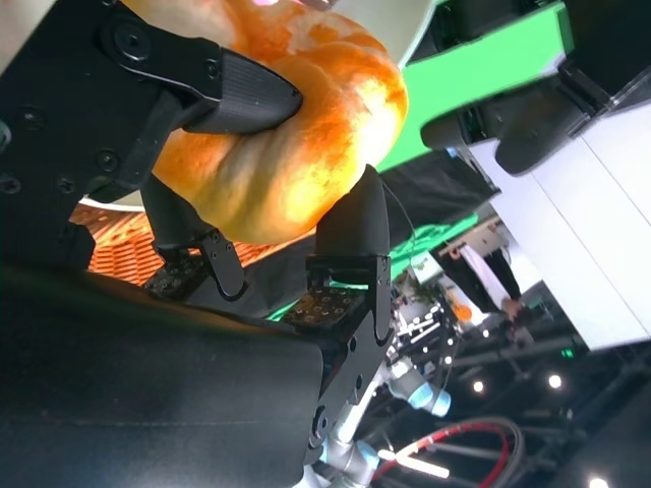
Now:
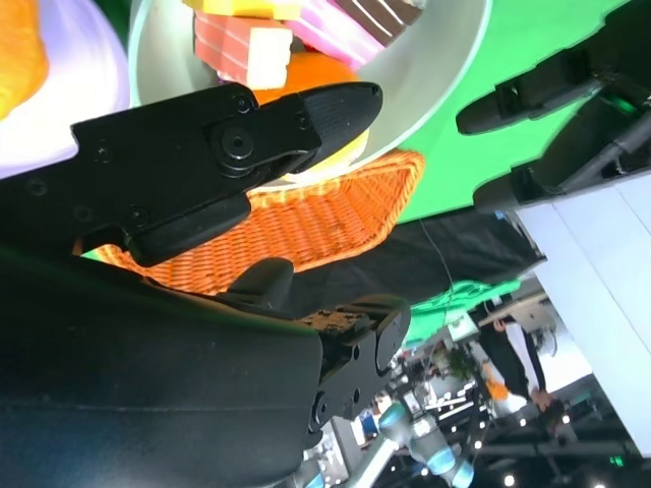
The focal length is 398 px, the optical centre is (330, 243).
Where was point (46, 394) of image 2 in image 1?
on the gripper
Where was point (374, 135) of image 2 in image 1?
hidden
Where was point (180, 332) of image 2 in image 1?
on the gripper
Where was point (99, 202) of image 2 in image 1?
on the gripper
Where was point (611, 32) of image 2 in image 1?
out of view
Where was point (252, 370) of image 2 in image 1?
on the gripper
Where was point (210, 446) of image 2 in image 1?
on the gripper
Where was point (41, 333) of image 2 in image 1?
on the gripper
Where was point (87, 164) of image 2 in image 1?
on the gripper
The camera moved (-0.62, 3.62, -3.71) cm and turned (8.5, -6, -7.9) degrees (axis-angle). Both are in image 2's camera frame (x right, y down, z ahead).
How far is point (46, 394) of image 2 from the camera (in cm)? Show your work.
Match in image 1: it moves with the camera, so can't triangulate
Depth by eye ≈ 4.5 cm
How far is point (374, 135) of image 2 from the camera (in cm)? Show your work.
Match in image 1: hidden, so can't triangulate
Depth by eye ≈ 30.8 cm
